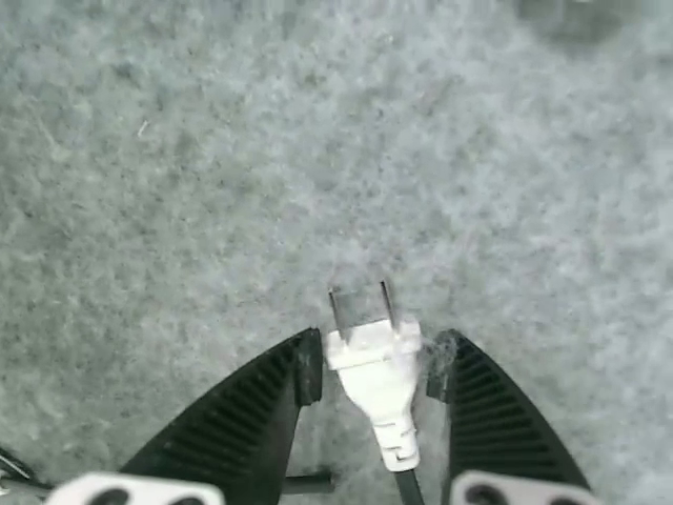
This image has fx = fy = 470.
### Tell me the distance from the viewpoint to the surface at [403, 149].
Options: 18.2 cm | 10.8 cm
10.8 cm

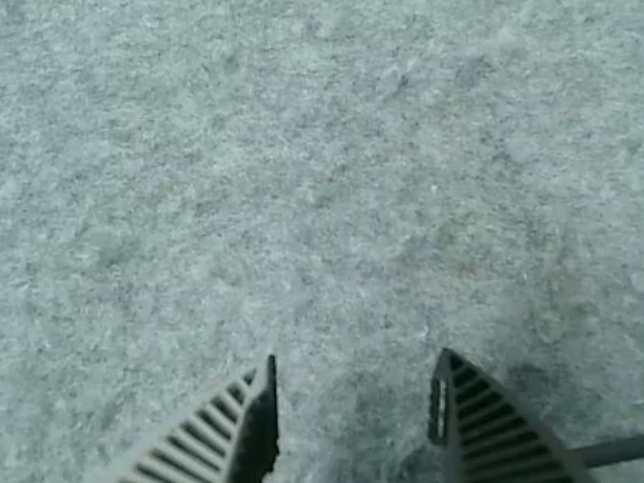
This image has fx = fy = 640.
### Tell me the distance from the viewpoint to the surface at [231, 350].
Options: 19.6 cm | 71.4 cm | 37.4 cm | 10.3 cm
19.6 cm

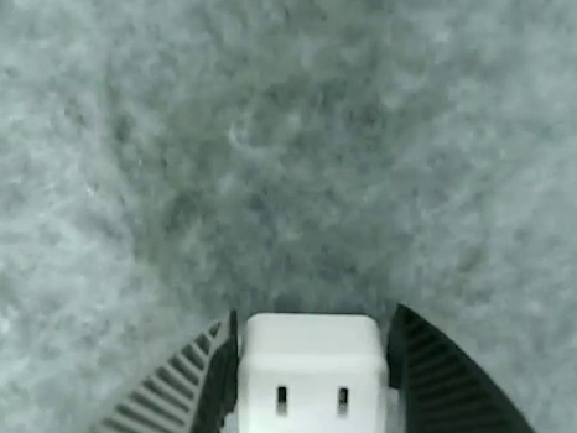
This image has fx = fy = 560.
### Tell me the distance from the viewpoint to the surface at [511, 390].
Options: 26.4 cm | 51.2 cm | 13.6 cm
13.6 cm

